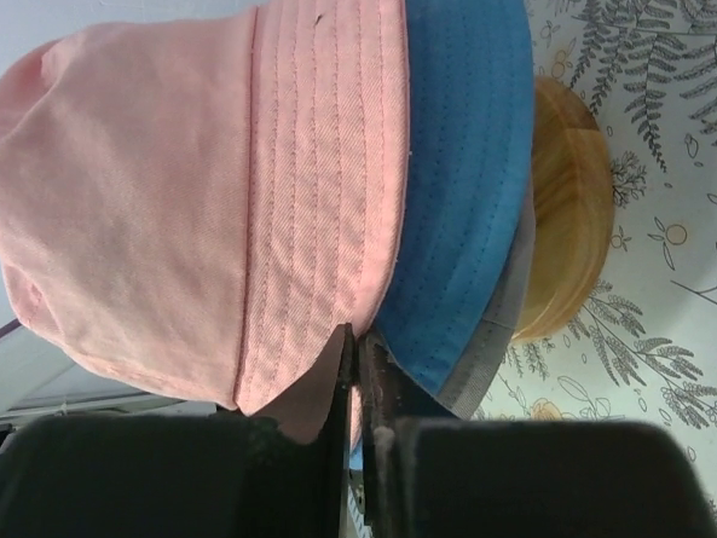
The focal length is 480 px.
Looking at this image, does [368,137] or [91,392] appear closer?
[368,137]

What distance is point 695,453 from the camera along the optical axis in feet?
0.59

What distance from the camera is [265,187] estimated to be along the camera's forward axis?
146 millimetres

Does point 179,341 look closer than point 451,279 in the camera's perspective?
No

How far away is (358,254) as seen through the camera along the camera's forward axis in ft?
0.44

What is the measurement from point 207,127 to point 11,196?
6.7 cm

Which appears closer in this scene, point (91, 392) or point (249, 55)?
point (249, 55)

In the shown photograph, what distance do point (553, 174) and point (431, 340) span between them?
0.12m

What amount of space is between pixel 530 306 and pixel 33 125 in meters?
0.22

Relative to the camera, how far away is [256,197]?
0.484ft

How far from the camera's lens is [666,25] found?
185 mm

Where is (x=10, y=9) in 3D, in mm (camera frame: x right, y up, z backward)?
(-365, 273, -495)

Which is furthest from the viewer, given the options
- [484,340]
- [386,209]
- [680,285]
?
[680,285]

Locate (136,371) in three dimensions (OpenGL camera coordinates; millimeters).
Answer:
(-80, -37, -170)

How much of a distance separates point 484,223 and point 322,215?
4.6cm

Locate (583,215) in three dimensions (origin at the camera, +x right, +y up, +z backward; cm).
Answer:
(9.9, 2.3, -20.6)

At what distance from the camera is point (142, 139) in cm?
15.3

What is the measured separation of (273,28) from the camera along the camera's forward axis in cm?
15.1

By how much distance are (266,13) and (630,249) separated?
0.569 feet

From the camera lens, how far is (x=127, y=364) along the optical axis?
0.17 meters

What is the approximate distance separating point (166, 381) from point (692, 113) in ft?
0.72

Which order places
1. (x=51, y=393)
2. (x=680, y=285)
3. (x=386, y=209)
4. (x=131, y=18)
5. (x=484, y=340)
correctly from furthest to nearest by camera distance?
(x=51, y=393) → (x=131, y=18) → (x=680, y=285) → (x=484, y=340) → (x=386, y=209)

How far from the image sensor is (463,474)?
3.1 cm
